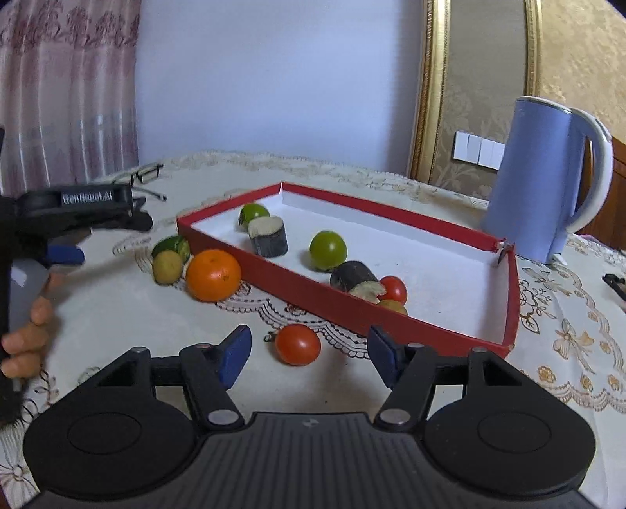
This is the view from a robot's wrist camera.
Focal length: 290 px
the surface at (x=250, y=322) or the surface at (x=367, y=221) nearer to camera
the surface at (x=250, y=322)
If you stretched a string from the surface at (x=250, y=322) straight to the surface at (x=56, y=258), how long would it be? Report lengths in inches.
roughly 6.4 inches
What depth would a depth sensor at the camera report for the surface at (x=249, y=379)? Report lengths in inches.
roughly 6.5 inches
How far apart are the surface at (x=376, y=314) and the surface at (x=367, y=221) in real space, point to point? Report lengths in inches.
roughly 8.0 inches
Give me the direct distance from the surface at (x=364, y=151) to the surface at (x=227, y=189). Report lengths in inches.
roughly 25.1 inches
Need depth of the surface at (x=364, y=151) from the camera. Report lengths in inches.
roughly 38.0 inches
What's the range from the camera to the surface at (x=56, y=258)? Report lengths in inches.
roughly 6.3 inches
